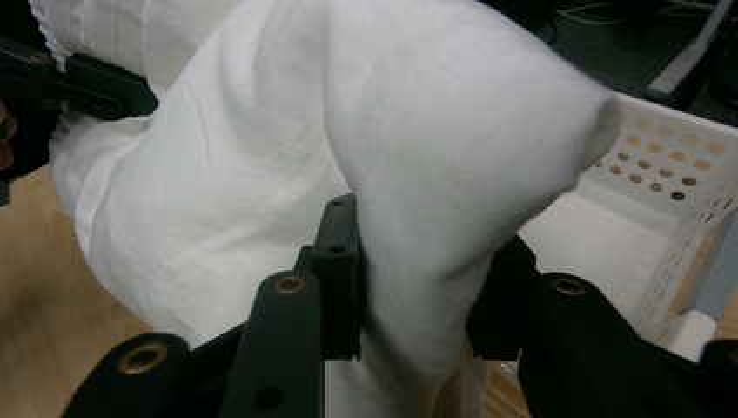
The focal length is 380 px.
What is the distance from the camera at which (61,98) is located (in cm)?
15.1

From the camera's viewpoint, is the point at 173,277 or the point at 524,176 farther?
the point at 173,277

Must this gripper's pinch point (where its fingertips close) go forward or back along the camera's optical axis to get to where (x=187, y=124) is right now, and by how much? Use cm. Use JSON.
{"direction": "forward", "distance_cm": 2.4}

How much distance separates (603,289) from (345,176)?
0.26 m

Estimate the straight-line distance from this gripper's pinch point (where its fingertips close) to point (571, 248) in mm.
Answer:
234

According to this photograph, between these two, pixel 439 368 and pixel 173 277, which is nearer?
pixel 439 368

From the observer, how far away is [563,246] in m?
0.29

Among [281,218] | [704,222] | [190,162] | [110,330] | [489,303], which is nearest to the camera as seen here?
[489,303]

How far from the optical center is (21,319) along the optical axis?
0.31 m

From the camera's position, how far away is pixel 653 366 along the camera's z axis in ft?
0.17

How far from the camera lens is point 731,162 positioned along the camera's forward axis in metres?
0.25

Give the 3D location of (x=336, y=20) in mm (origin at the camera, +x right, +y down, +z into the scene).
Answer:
(-7, -41, 83)

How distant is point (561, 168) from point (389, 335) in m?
0.05

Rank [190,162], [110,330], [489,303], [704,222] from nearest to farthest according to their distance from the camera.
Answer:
[489,303] < [190,162] < [704,222] < [110,330]

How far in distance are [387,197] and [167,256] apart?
0.272 ft

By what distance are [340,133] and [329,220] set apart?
0.066 ft

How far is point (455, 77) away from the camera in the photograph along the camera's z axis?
6.3 centimetres

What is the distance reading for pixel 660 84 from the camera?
4.208ft

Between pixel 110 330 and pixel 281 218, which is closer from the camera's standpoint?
pixel 281 218

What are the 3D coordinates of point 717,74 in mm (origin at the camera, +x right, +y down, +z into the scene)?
(634, -244, 683)

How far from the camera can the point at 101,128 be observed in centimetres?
16.1

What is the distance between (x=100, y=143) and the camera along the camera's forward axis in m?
0.16

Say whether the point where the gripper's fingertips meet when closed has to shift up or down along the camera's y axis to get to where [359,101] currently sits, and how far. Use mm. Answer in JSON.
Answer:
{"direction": "up", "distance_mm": 29}

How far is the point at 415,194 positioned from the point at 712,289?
196 millimetres

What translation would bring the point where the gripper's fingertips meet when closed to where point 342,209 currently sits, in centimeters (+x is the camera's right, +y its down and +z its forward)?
(-1.5, -0.6, -2.0)

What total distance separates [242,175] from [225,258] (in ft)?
0.08

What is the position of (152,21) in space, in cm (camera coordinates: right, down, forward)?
(-8.0, -6.9, 13.9)
